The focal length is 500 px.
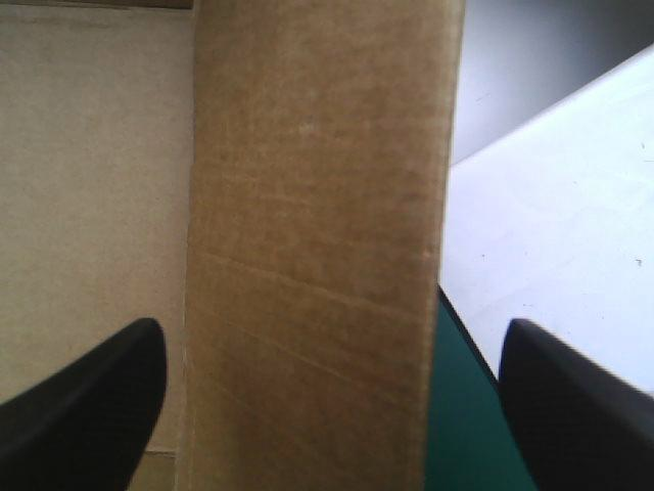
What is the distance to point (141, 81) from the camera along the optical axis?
0.200 meters

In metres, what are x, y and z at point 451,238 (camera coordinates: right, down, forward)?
(0.060, 0.008, 0.243)

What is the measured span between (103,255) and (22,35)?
9.1cm

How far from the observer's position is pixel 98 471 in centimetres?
9.1

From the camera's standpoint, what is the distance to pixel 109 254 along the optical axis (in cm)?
20.5

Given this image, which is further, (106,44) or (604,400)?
(106,44)

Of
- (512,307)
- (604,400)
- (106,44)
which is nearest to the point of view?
(604,400)

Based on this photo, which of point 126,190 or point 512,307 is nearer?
point 126,190

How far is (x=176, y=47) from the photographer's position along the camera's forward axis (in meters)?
0.199

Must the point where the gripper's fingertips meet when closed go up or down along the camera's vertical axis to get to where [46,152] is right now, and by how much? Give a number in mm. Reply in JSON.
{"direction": "up", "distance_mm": 59}

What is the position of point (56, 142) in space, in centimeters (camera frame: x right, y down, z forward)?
(-10.7, -3.1, 20.2)

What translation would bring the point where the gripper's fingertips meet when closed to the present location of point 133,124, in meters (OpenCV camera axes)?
(-0.078, -0.071, 0.079)

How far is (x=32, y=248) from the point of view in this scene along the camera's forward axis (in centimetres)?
20.5

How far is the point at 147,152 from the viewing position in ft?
0.662

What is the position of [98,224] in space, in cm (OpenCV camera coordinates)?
(-9.1, 0.1, 20.4)

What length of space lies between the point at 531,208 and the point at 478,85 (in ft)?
0.211

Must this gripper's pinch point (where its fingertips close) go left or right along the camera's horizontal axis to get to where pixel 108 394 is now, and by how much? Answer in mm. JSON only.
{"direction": "left", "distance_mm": 41}

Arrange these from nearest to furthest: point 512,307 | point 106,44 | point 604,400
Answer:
point 604,400 < point 106,44 < point 512,307

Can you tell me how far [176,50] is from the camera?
0.199m

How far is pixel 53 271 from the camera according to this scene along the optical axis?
205 millimetres

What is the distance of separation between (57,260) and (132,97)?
0.072 metres

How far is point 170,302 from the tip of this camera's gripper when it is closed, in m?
0.107

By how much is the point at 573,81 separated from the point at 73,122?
0.225m

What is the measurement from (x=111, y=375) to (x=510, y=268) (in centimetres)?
19.4

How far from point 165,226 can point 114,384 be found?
115 mm

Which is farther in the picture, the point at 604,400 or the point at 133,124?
the point at 133,124

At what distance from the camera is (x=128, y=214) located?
0.667 feet
